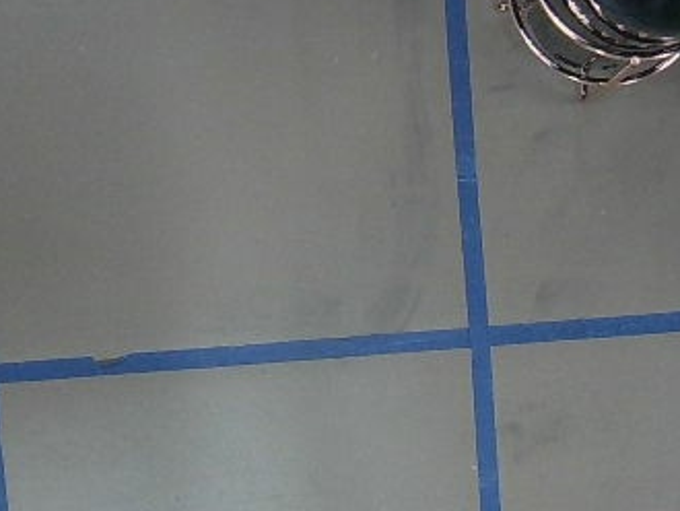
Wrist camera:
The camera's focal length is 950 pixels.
point (359, 192) depth estimate	46.6 cm.
point (178, 264) distance from lens	47.4 cm.
distance point (229, 44) to point (178, 264)	10.9 cm.
point (326, 479) depth (from camera)	46.8 cm.
lens-to-point (349, 415) distance	46.7 cm.
